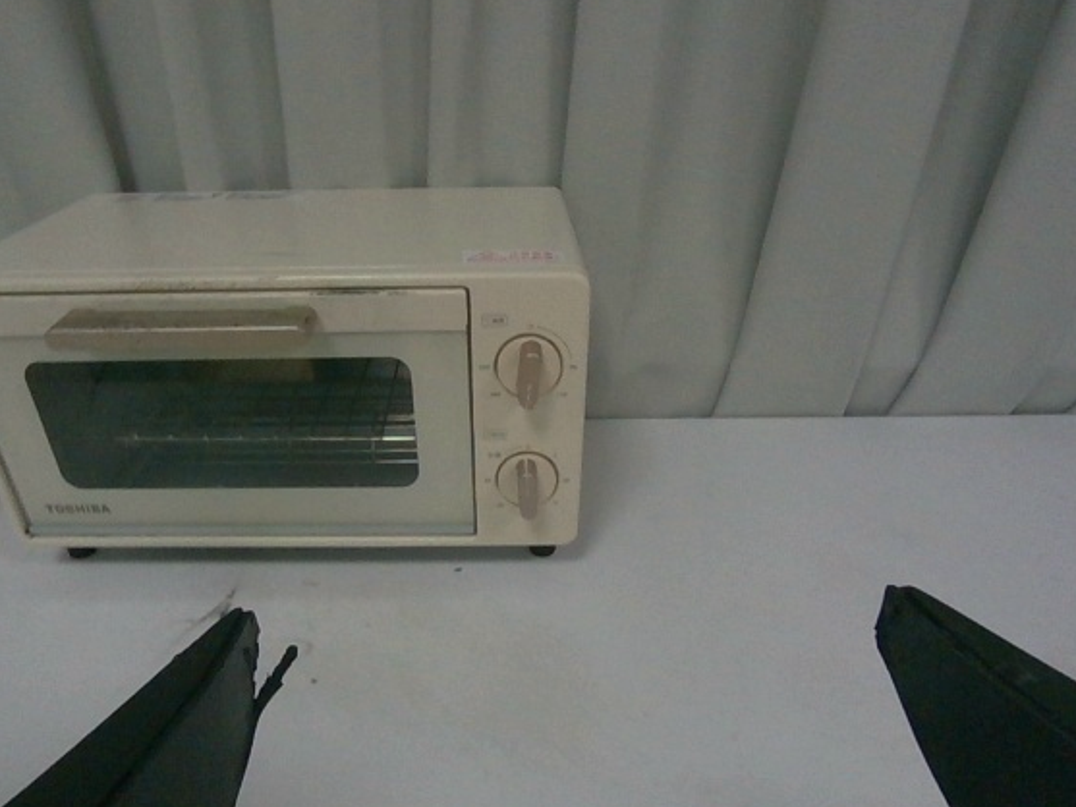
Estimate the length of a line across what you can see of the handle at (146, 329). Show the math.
Real size ≈ 13.7 cm
Edges: (47, 331), (311, 328)
Size in the image = √((311 − 47)² + (331 − 328)²) = 264 px
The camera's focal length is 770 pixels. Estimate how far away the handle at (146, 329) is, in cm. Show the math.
Distance = focal length × real size / size in the image = 770 × 13.7 / 264 = 40.0 cm
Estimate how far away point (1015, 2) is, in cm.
50.1
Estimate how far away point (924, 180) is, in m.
0.562
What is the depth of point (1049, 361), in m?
0.632
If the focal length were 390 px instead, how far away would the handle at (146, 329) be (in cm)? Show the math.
Distance = focal length × real size / size in the image = 390 × 13.7 / 264 = 20.2 cm
